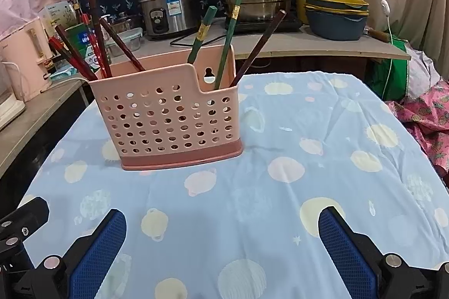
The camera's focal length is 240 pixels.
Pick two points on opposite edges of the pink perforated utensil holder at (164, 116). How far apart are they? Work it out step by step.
True span: about 16.0 cm
Edge pixels: (160, 54), (176, 167)
Span in the image = sqrt((176 - 160)^2 + (167 - 54)^2) = 114 px
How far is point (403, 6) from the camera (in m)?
0.792
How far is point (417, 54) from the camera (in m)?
0.736
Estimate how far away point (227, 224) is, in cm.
25.5
